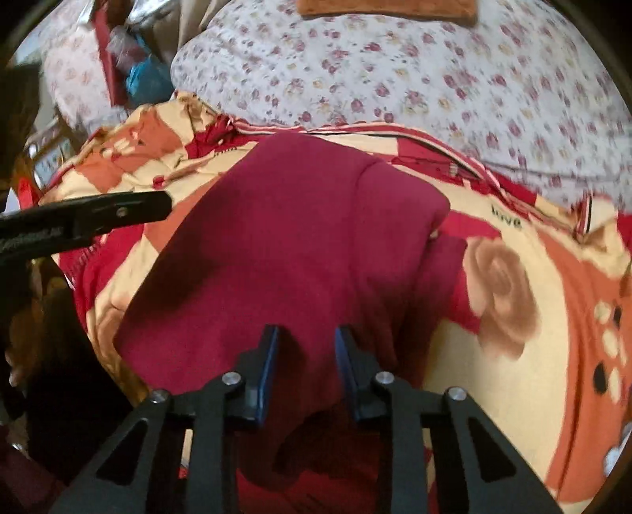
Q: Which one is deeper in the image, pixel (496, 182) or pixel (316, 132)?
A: pixel (316, 132)
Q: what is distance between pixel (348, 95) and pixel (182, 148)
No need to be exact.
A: 0.39 meters
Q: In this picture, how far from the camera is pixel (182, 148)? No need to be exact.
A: 0.47 meters
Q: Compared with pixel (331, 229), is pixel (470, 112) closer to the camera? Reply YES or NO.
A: NO
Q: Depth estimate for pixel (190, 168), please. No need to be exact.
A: 0.38 meters
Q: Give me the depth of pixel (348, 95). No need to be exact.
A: 0.37 meters
